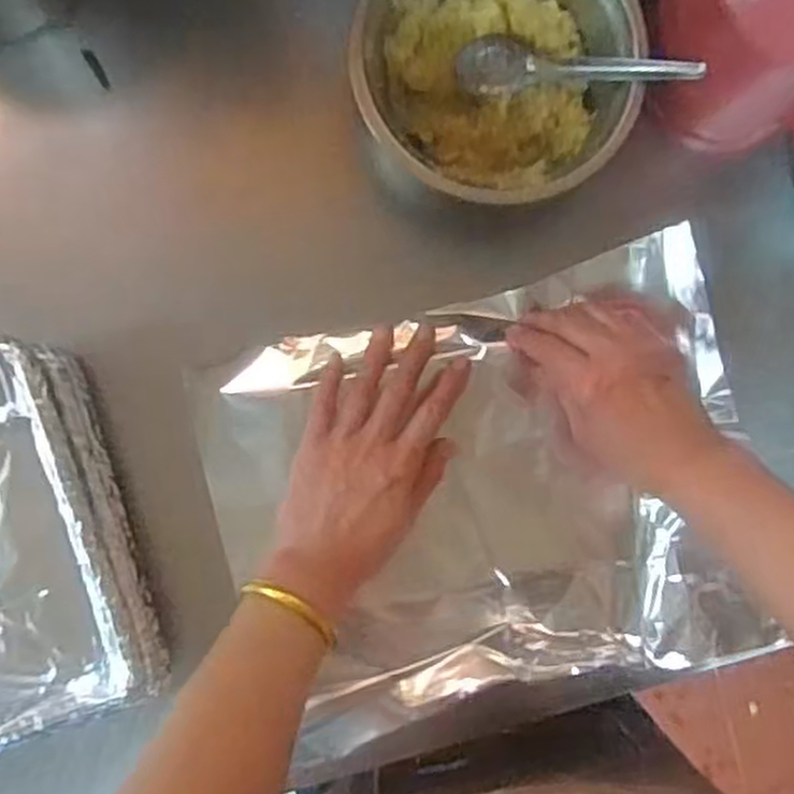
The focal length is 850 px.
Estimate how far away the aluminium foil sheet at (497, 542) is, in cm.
58.1
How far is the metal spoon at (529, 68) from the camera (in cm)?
57.6
